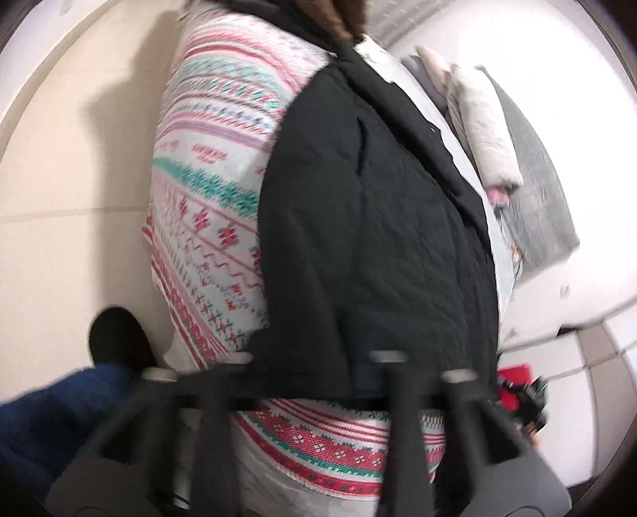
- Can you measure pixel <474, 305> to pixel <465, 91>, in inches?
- About 59.4 in apart.
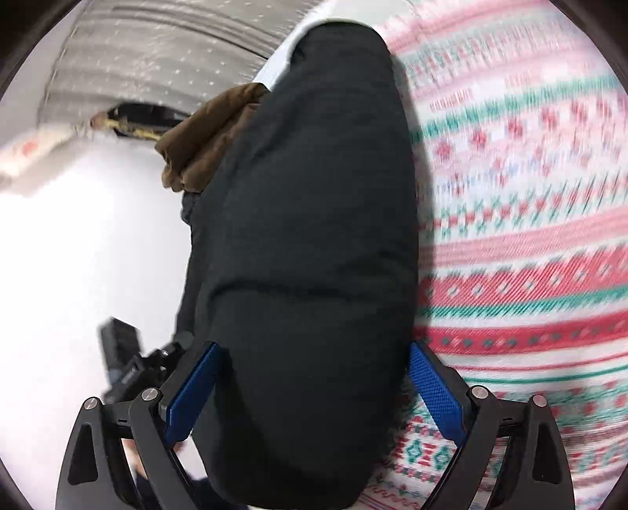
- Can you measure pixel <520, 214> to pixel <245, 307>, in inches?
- About 5.6 in apart.
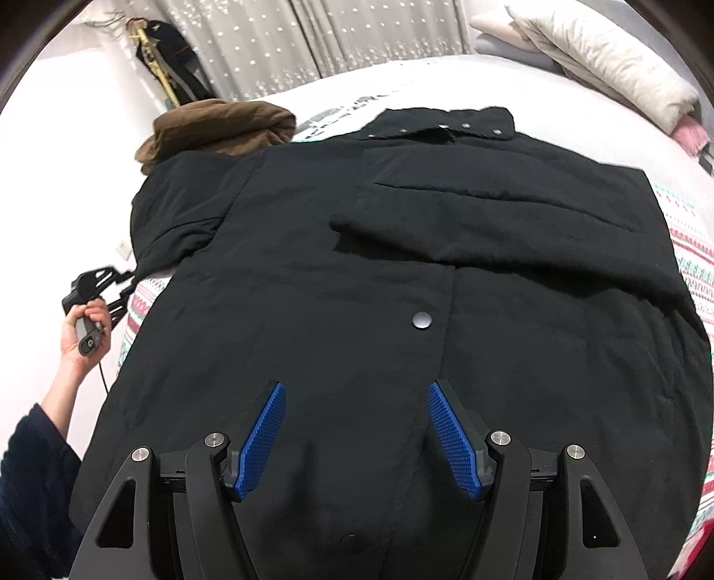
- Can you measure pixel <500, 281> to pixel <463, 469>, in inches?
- About 5.8 in apart.
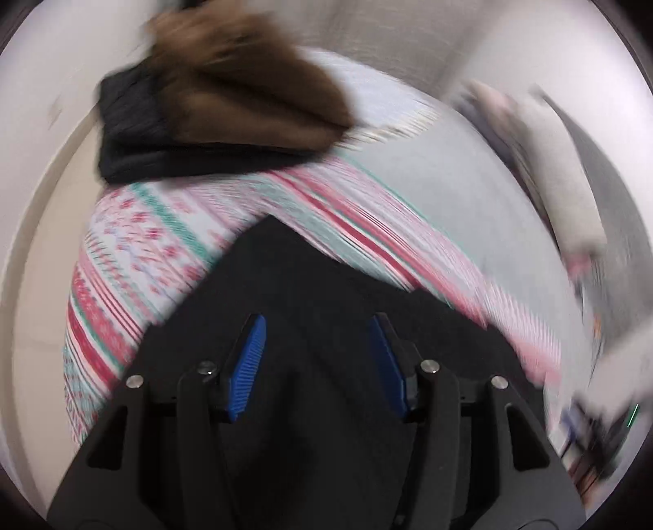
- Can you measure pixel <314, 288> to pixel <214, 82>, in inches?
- About 9.4 in apart.
